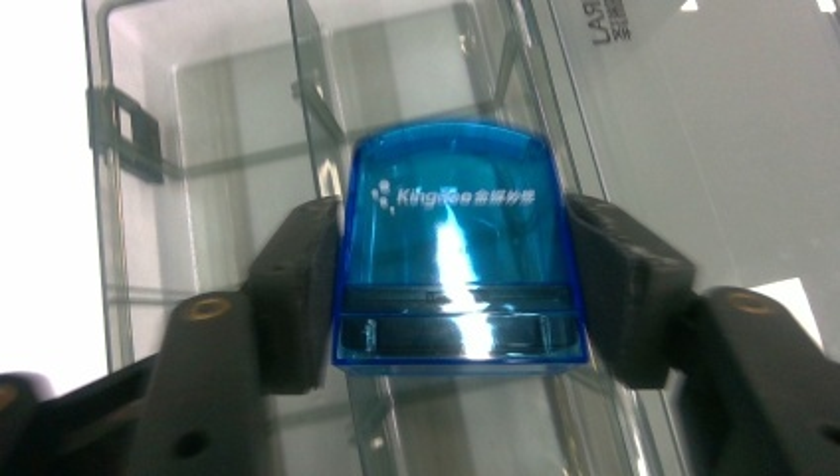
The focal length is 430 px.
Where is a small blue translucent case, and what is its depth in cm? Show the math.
Location: (458, 302)
Edge pixels: (460, 121), (460, 371)
Size in pixels = 371 - 121 = 250 px
Physical size ~ 5.4 cm
Depth = focal length * physical size / size in pixels = 430 * 5.4 / 250 = 9.3 cm
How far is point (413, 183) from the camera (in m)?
0.094
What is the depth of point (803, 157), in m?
0.150
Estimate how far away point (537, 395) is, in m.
0.143
